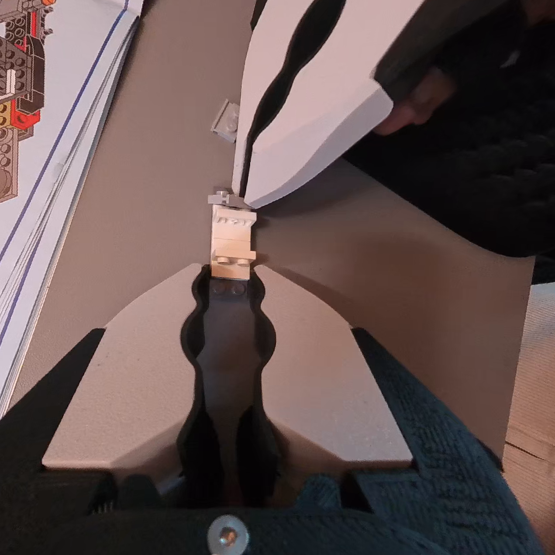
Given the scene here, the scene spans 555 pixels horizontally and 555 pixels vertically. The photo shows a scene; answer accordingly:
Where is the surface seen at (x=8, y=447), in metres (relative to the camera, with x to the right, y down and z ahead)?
(-0.050, 0.032, 0.057)

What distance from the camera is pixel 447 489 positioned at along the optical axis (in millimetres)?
61

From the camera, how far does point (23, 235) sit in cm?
12.0

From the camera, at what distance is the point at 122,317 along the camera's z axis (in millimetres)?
93

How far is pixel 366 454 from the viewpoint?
0.214 feet

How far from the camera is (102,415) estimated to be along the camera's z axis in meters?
0.07

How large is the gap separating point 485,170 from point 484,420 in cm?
11.7

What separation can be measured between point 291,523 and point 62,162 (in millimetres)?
143

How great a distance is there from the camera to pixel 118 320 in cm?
9.2

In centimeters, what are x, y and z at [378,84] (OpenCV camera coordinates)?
(2.5, -4.9, 9.9)

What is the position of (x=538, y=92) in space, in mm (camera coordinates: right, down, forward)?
(129, -93, 204)

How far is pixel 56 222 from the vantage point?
4.93 inches

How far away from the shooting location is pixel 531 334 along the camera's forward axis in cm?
20.1

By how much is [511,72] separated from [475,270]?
0.10m

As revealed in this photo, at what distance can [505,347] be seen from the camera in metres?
0.19
